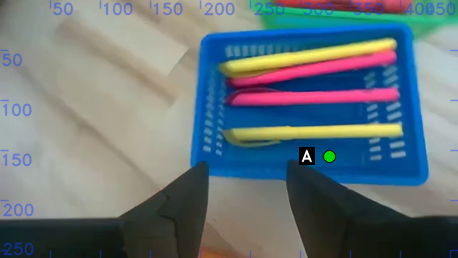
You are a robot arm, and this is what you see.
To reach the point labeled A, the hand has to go right.
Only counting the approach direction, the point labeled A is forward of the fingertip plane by 88 millimetres.
